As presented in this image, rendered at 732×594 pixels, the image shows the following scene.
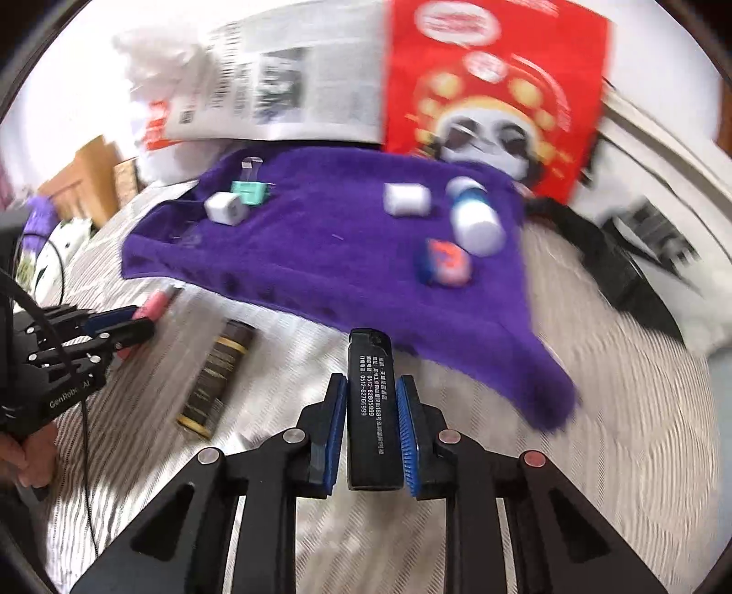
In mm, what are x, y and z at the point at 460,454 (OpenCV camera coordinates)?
(25, 40, 68)

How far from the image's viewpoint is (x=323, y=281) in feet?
0.49

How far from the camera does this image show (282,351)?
165 mm

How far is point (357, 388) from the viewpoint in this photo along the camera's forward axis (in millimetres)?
114

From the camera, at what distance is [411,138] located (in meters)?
0.27

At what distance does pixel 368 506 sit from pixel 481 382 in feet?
0.30

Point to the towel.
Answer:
(343,274)

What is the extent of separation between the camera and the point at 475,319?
0.14m

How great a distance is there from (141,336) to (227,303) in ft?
0.25

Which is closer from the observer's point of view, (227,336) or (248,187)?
(227,336)

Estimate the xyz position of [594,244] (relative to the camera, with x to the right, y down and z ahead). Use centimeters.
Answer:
(21.7, -6.4, 20.6)

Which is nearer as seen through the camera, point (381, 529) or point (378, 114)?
point (381, 529)

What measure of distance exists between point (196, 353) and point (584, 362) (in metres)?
0.27

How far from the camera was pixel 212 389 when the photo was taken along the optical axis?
0.14 metres

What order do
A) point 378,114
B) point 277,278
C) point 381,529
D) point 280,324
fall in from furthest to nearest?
1. point 378,114
2. point 280,324
3. point 277,278
4. point 381,529

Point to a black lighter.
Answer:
(371, 407)

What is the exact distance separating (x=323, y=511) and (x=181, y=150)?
0.45m

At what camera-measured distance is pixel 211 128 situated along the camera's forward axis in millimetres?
239

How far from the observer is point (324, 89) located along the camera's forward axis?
0.24m
